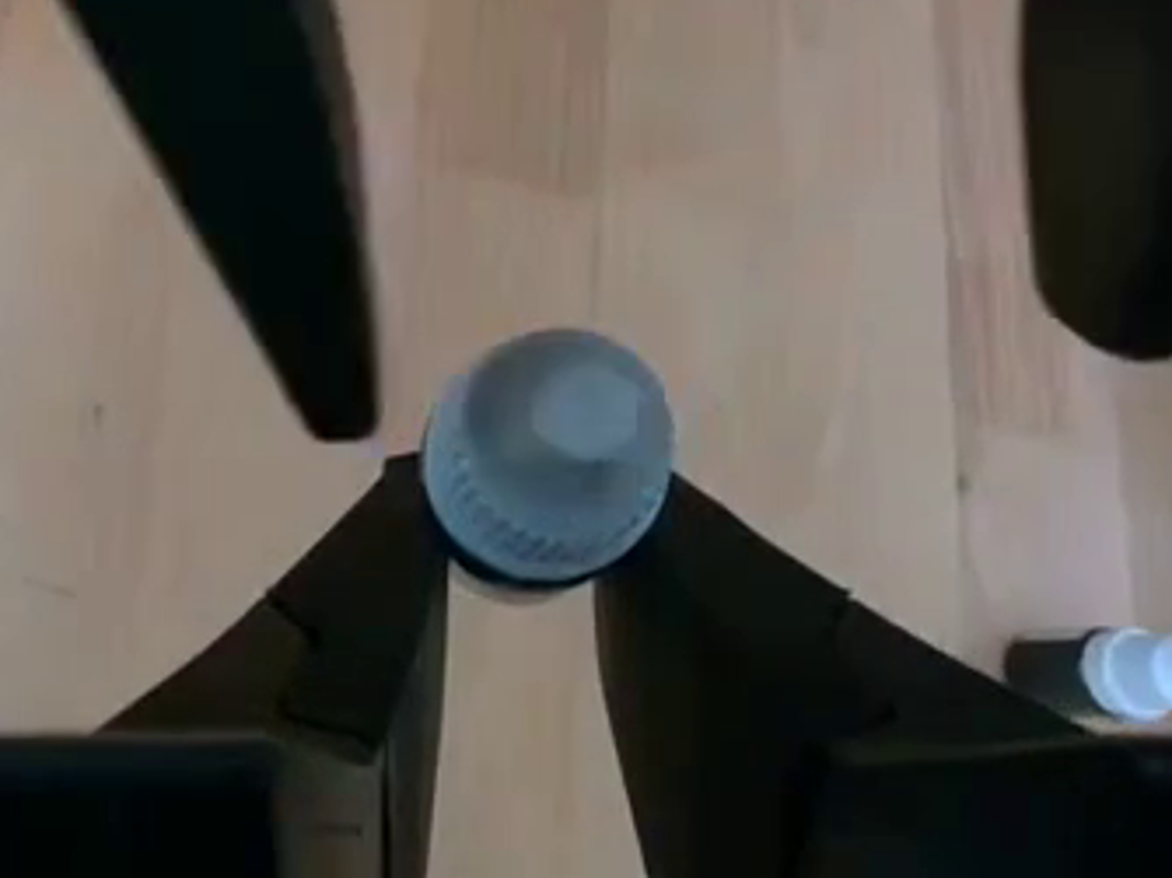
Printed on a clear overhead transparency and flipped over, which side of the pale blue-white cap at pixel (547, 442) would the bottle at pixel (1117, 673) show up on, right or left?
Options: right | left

left

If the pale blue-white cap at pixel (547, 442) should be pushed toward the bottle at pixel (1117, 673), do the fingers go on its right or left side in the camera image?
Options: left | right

left

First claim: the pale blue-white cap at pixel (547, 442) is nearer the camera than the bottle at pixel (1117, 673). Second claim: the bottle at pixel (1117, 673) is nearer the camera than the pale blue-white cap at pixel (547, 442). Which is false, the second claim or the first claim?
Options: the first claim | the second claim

the second claim

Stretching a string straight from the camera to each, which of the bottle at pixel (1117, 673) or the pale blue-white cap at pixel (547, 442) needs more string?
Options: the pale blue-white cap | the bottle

the bottle

